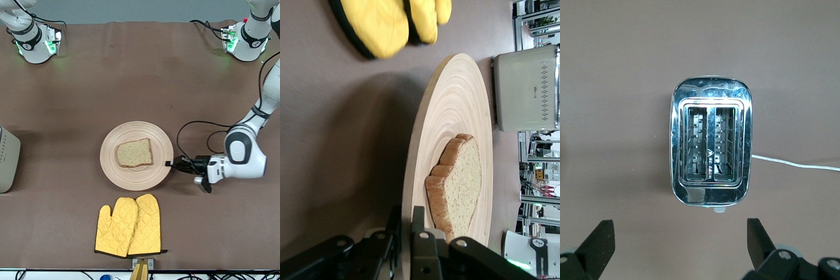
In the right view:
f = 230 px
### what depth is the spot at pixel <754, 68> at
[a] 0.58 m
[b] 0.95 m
a

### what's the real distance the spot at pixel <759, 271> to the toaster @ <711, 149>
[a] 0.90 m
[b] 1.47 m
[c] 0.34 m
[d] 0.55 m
c

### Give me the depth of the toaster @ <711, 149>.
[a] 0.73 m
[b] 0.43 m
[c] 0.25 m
b

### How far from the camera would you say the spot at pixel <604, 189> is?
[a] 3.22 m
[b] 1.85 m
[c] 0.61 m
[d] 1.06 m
c

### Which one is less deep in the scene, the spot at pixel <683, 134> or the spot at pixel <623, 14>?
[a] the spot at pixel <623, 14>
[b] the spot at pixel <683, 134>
b

